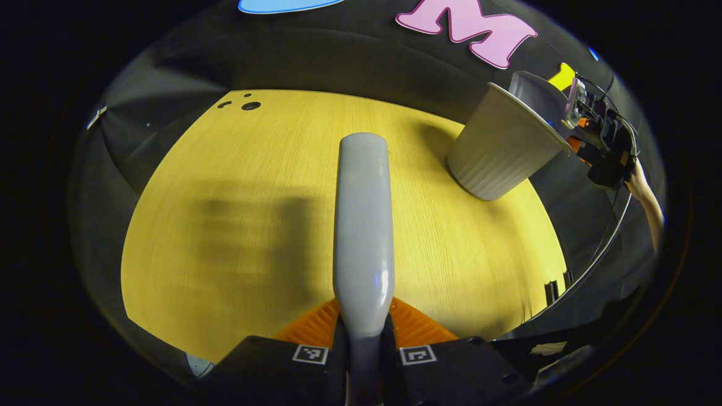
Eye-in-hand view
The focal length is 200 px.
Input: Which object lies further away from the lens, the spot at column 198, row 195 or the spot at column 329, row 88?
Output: the spot at column 329, row 88
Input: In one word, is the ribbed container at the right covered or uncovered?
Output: Uncovered
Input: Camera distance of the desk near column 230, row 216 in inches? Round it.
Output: approximately 10 inches
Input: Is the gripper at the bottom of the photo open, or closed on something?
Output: Closed on something
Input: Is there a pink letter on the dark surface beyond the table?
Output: Yes, there is
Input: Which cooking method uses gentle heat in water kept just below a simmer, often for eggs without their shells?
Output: Poaching
